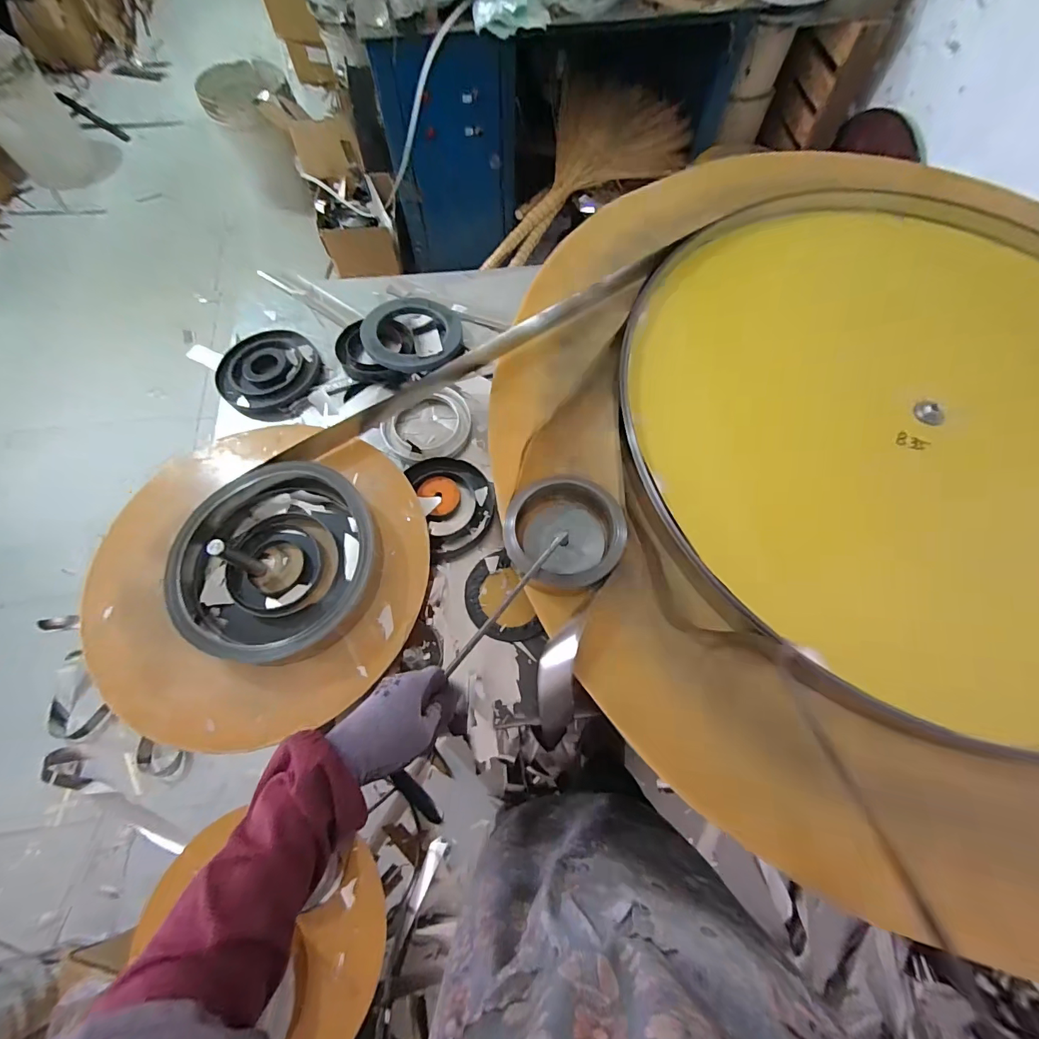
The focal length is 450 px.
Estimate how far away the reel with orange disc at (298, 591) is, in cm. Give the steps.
Edges: (83, 585), (429, 585)
Real span ≈ 40.9 cm
Apparent span = 429 - 83 = 346 px
Depth = focal length * real span / apparent span = 450 * 40.9 / 346 = 53.2 cm
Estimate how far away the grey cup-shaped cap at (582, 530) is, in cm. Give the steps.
Edges: (502, 534), (627, 534)
Real span ≈ 15.2 cm
Apparent span = 627 - 502 = 125 px
Depth = focal length * real span / apparent span = 450 * 15.2 / 125 = 54.7 cm
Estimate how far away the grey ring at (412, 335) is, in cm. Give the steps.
Edges: (359, 335), (463, 335)
Real span ≈ 16.4 cm
Apparent span = 463 - 359 = 104 px
Depth = focal length * real span / apparent span = 450 * 16.4 / 104 = 71.0 cm
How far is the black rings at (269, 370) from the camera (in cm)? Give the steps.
Edges: (214, 375), (325, 375)
Real span ≈ 17.5 cm
Apparent span = 325 - 214 = 111 px
Depth = focal length * real span / apparent span = 450 * 17.5 / 111 = 70.9 cm
